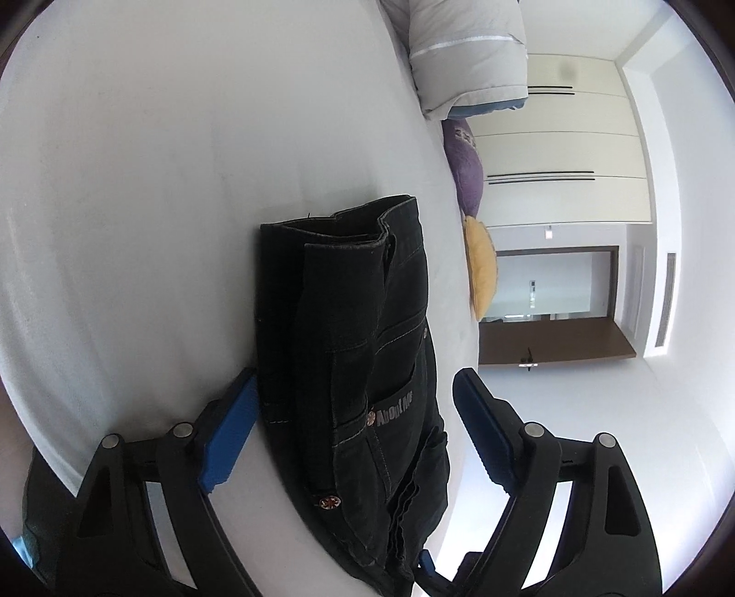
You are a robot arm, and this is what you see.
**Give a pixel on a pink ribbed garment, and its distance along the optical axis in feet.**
not visible

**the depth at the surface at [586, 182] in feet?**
6.1

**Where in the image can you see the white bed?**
[138, 206]

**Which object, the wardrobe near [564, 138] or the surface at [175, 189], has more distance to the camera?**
wardrobe near [564, 138]

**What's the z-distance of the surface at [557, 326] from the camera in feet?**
10.2

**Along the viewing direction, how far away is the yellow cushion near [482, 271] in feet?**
3.7

